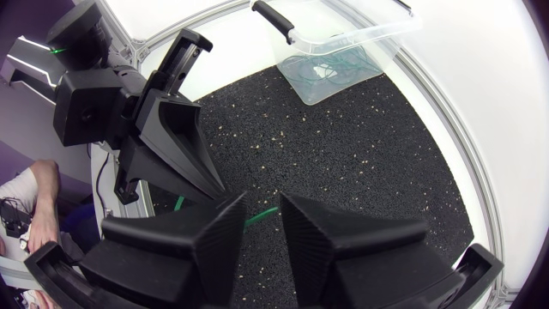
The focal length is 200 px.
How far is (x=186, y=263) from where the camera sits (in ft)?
0.114

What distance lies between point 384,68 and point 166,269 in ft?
1.580

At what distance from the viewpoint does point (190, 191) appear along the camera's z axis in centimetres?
11.5

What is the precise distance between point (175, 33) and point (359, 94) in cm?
60.9

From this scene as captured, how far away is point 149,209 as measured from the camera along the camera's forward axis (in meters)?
0.316

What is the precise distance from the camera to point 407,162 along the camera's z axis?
30.3 centimetres

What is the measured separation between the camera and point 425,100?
359 mm

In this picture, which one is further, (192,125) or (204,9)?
(204,9)

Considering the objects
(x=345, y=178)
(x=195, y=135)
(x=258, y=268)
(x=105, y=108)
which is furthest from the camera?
(x=345, y=178)

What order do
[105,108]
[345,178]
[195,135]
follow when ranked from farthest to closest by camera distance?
[345,178]
[195,135]
[105,108]

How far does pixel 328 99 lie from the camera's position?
37.1 centimetres

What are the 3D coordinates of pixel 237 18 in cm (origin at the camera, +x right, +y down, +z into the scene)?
(-9.6, -41.8, 54.3)

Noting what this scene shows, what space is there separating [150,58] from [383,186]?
2.416 feet

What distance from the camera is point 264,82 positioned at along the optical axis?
1.326 feet

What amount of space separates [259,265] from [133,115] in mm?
280

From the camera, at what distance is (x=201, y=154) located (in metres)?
0.141

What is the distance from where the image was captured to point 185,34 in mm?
111

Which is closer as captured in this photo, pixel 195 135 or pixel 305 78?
pixel 195 135

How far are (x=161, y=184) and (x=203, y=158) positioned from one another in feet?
0.122

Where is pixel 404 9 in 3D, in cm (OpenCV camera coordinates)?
(27.2, -26.7, 23.8)

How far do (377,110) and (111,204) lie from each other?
2.108ft

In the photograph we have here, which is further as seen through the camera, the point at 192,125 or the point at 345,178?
the point at 345,178

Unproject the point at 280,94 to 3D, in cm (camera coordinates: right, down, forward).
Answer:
(2.8, -10.1, 38.7)
